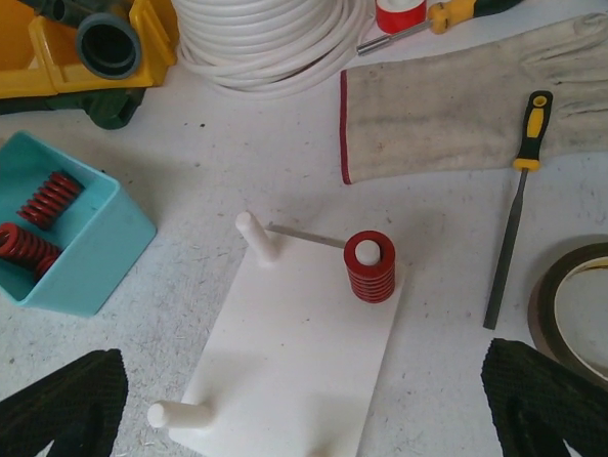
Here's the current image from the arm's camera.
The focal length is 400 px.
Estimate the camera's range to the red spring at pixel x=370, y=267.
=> The red spring at pixel x=370, y=267 sits about 9 in away.
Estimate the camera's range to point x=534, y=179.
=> Point x=534, y=179 sits about 12 in away.
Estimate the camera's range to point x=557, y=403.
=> Point x=557, y=403 sits about 3 in away.
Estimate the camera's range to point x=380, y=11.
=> Point x=380, y=11 sits about 16 in away.
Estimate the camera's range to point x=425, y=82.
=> Point x=425, y=82 sits about 14 in away.
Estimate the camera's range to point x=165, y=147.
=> Point x=165, y=147 sits about 16 in away.
